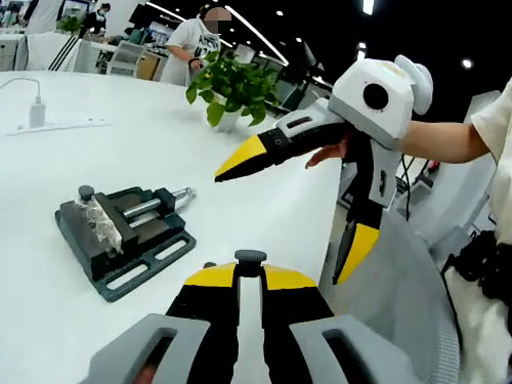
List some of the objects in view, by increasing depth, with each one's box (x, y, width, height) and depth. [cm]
- green potted plant: [186, 51, 92, 80], 72.2 cm
- white office chair: [105, 42, 39, 35], 247.0 cm

